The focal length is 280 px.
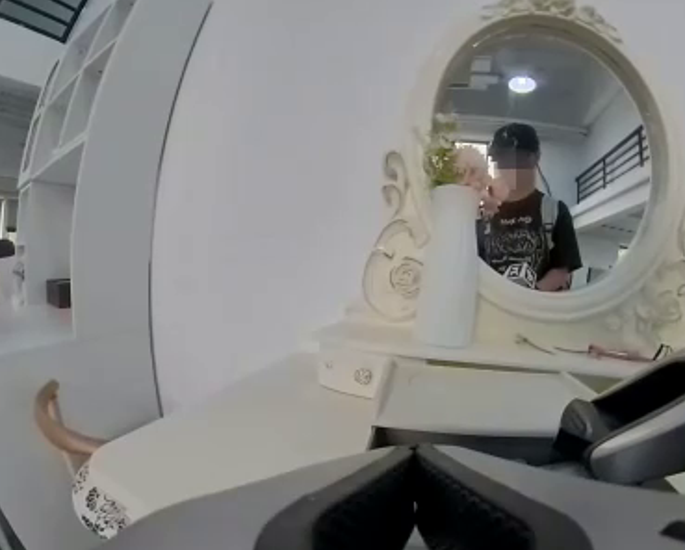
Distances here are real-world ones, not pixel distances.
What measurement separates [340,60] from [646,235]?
71.4cm

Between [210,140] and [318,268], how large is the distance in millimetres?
494

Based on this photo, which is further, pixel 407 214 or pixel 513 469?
pixel 407 214

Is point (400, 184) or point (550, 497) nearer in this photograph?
point (550, 497)

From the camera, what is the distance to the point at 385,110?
20.06 inches

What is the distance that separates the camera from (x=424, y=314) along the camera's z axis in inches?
15.55

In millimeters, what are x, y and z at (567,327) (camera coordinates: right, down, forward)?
(379, 82, 371)

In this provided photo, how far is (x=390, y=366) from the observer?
0.310 m

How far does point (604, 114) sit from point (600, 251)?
29.3cm

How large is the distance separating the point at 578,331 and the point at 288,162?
2.179 feet

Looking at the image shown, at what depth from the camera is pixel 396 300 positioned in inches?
19.21

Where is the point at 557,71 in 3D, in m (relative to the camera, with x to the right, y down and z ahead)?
(0.404, -0.444, 0.411)

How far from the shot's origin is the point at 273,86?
2.116ft

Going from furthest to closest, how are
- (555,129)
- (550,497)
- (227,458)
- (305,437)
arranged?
(555,129) → (305,437) → (227,458) → (550,497)

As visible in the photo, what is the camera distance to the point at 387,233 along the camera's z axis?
50.4 cm

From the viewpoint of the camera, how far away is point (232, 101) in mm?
705

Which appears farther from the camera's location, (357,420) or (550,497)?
(357,420)

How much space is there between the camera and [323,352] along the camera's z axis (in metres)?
0.423

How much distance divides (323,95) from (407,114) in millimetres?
203

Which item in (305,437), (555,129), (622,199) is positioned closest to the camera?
(305,437)

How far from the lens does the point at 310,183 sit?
584 mm

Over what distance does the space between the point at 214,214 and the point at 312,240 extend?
30.8 centimetres

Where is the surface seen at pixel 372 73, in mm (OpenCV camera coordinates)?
(41, -415, 527)
